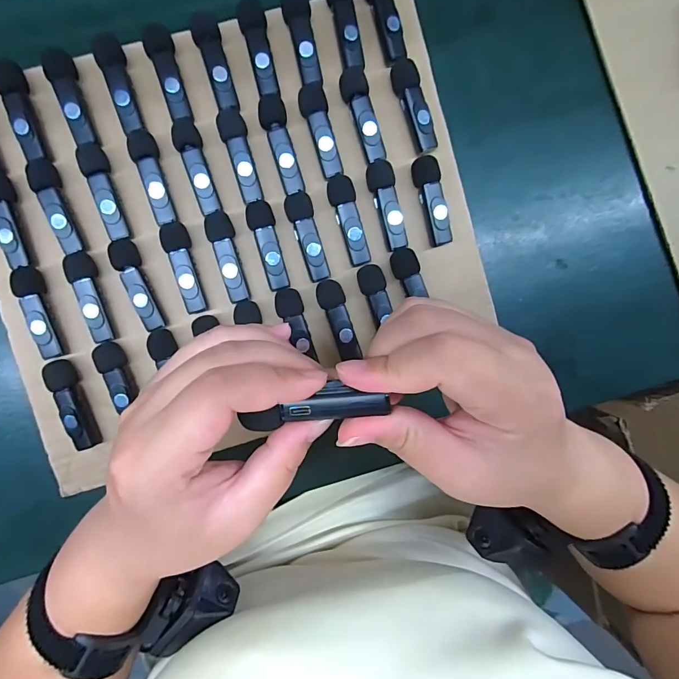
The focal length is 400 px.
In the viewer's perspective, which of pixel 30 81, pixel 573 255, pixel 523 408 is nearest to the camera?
pixel 523 408

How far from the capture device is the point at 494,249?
0.318 metres

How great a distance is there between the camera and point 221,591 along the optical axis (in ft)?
0.792

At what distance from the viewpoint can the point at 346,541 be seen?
31.0 centimetres

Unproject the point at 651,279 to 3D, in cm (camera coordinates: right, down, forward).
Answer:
(25.0, -4.9, 33.5)

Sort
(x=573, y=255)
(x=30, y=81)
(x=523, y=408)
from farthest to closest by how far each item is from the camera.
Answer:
(x=573, y=255)
(x=30, y=81)
(x=523, y=408)

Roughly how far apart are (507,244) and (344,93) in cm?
16.8

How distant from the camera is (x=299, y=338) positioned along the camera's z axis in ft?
0.946

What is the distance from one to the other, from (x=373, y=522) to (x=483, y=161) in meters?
0.290

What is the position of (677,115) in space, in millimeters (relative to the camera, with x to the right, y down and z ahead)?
(266, -178, 326)

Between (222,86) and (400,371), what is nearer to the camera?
(400,371)

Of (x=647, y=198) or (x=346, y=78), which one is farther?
(x=647, y=198)

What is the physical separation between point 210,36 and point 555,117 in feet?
0.855

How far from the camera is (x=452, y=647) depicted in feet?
0.651

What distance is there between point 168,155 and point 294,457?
23.5 centimetres

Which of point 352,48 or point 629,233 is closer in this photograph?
point 352,48

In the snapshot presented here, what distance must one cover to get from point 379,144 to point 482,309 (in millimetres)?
146

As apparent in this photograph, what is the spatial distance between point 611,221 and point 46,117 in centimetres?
43.2

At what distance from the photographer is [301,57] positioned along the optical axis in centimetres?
27.0

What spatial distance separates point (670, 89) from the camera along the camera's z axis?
32.3 centimetres

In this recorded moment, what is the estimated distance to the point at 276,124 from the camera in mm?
274

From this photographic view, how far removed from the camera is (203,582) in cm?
23.7

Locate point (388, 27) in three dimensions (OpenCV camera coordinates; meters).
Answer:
(0.034, -0.219, 0.275)
